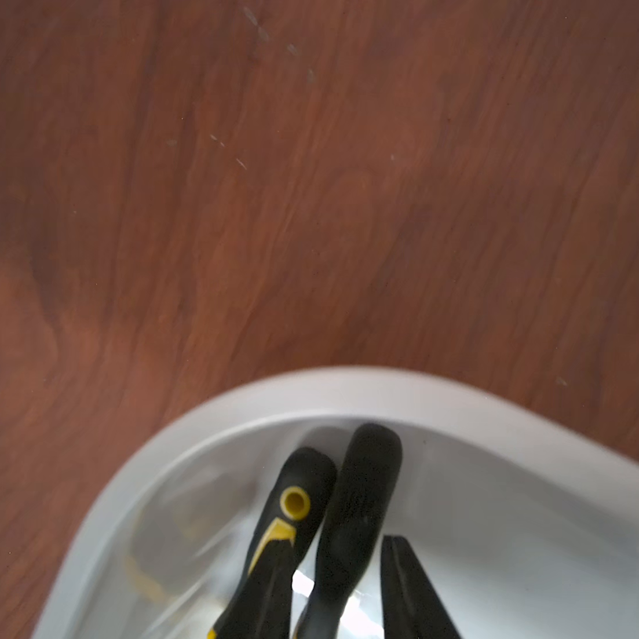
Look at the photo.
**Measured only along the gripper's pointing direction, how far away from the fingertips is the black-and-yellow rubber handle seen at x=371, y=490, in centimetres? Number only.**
0.8

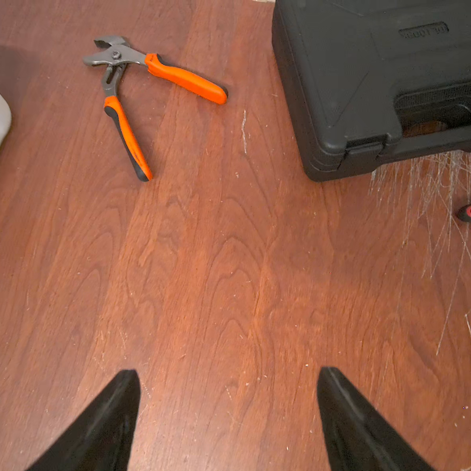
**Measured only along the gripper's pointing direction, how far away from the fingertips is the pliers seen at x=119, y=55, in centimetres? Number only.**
31.5

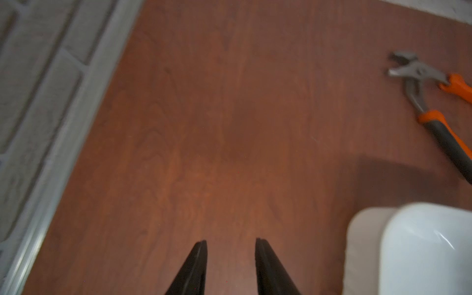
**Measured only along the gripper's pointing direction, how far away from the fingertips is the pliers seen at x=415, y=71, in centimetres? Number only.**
21.1

